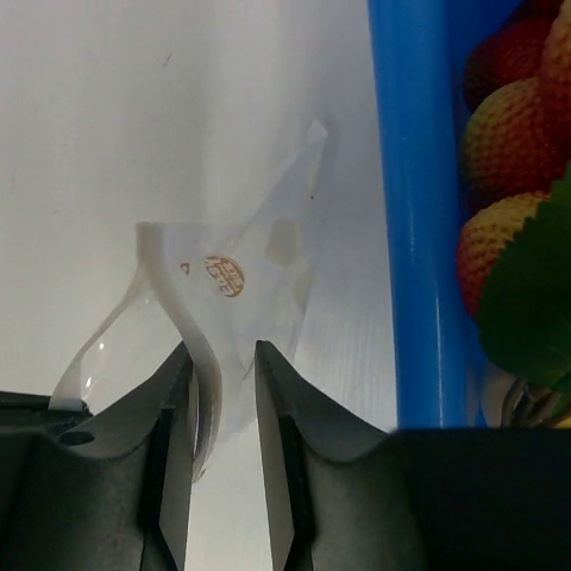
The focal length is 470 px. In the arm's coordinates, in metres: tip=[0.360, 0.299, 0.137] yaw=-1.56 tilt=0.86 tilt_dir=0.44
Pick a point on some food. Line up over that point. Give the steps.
Food: at (509, 155)
Spot straight below the gripper: (325, 301)
Error right in the image ~ 0.077 m
Error up in the image ~ 0.055 m
Image right, in the arm's axes = (cos(yaw), sin(yaw)) = (cos(-1.56), sin(-1.56)) = (0.011, -1.000)
Image up, in the arm's axes = (-sin(yaw), cos(yaw)) = (1.000, 0.011)
Move = error right * image right + error up * image up = 0.077 * (0.011, -1.000) + 0.055 * (1.000, 0.011) = (0.056, -0.076) m
New position = tip + move = (0.360, 0.299) + (0.056, -0.076) = (0.416, 0.223) m
Distance to move = sqrt(0.056**2 + (-0.076)**2) = 0.094 m
Lined up before moving (within 0.02 m)? 0.094 >= 0.02, so no
